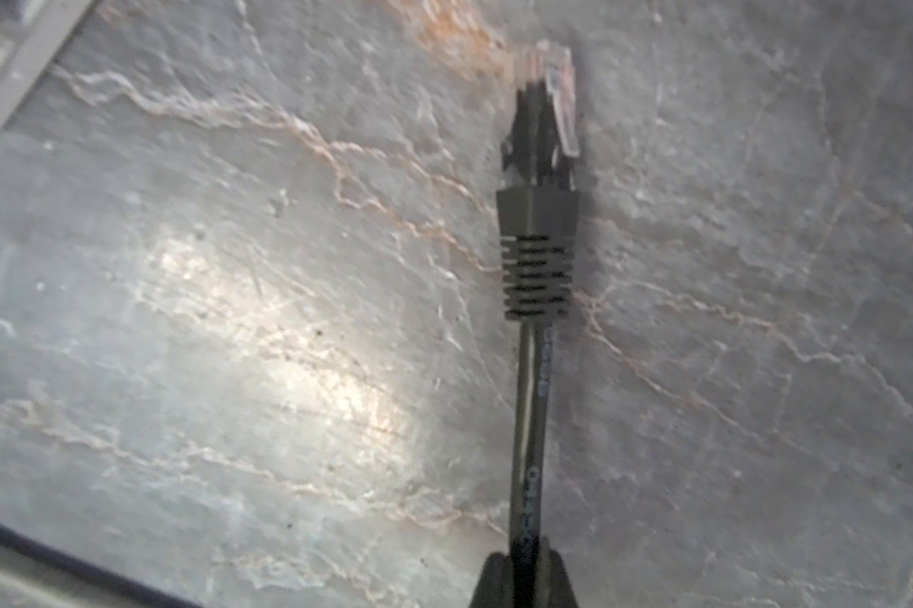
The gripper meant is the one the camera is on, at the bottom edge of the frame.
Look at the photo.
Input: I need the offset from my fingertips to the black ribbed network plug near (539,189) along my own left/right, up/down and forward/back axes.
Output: right: 0.5 centimeters; up: 6.6 centimeters; forward: 2.4 centimeters
